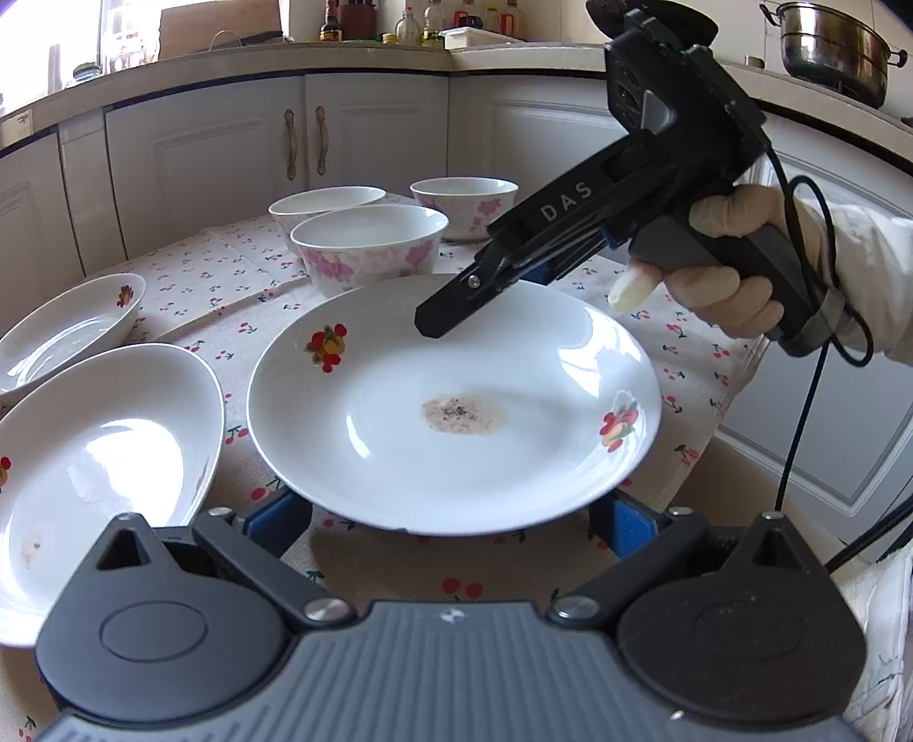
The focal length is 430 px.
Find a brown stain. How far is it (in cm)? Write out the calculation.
Pixel: (453, 408)
Edges: (421, 411), (501, 416)
Span in pixels = √((501 - 421)² + (416 - 411)²) = 80 px
True span ≈ 3.6 cm
Depth = focal length · true span / span in pixels = 430 · 3.6 / 80 = 19.4 cm
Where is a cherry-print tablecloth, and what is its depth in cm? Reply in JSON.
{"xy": [227, 257], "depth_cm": 39.2}
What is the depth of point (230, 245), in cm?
42.4
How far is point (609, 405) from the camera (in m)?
0.17
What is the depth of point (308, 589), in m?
0.07
